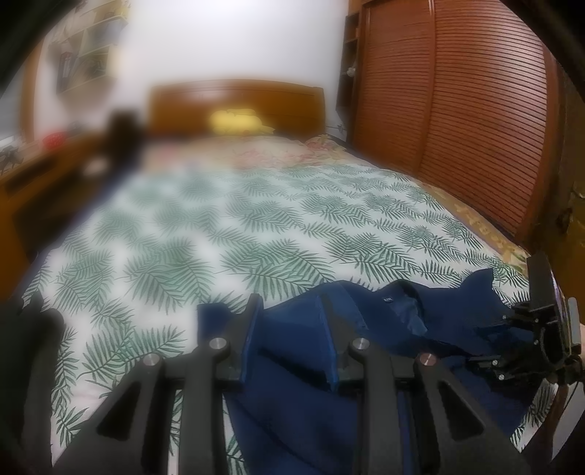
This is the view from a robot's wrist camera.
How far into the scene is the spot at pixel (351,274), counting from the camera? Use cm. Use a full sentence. The spot at pixel (351,274) appears at a camera distance of 39.1 centimeters.
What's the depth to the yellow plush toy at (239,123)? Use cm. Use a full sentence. Seen from the camera, the yellow plush toy at (239,123) lies at a depth of 137.4 centimeters.
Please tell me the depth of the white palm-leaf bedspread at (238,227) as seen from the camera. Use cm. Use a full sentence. Seen from the camera, the white palm-leaf bedspread at (238,227) lies at a depth of 49.2 centimeters.
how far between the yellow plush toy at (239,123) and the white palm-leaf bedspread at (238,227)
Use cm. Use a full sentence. The segment joining the yellow plush toy at (239,123) and the white palm-leaf bedspread at (238,227) has a length of 121.1 centimeters.
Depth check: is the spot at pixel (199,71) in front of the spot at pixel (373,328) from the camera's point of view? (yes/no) no
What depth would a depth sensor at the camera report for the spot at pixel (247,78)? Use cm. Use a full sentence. From the lens, the spot at pixel (247,78) is about 145.7 centimeters away.
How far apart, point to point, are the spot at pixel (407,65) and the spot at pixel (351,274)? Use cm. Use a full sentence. A straight line from the spot at pixel (407,65) to the spot at pixel (351,274) would be 135.5 centimeters long.
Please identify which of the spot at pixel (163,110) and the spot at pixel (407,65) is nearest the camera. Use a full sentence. Looking at the spot at pixel (163,110) and the spot at pixel (407,65), the camera sits closer to the spot at pixel (407,65).
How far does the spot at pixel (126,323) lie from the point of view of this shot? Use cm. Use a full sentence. Along the camera's viewing axis, the spot at pixel (126,323) is 23.4 centimeters out.
